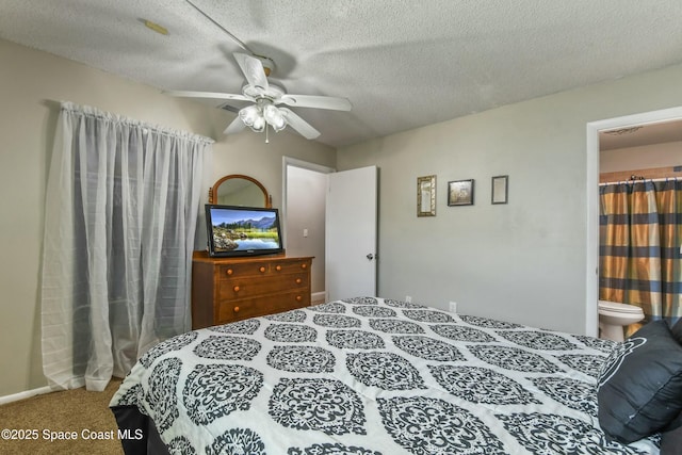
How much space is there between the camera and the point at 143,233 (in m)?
2.55

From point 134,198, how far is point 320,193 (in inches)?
126

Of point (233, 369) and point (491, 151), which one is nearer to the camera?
point (233, 369)

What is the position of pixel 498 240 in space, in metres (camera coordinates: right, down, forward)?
(1.57, 0.13, 3.05)

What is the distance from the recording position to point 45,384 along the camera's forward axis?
2.16m

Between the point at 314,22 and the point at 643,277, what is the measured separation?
429cm

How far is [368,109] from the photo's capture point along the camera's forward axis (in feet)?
10.1

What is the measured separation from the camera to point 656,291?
3330 mm

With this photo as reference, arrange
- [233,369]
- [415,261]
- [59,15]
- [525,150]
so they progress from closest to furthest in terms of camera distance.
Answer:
[233,369] → [59,15] → [525,150] → [415,261]

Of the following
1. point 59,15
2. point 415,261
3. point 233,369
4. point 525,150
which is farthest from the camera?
point 415,261

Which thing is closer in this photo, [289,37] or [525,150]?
[289,37]

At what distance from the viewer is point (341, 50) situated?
209cm

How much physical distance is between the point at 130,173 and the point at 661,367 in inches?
123

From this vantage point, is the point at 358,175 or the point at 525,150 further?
the point at 358,175

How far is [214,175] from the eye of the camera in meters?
3.08

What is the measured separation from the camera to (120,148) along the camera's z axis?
2.42 m

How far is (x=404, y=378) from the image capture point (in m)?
1.09

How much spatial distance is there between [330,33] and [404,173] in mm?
2093

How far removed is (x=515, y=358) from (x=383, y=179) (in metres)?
2.93

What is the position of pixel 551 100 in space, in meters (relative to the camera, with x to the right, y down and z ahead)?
(1.89, -1.14, 2.75)

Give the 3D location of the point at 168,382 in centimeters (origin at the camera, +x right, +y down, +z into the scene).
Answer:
(-63, 57, 113)

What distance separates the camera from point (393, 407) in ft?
2.98

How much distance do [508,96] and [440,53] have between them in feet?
3.52
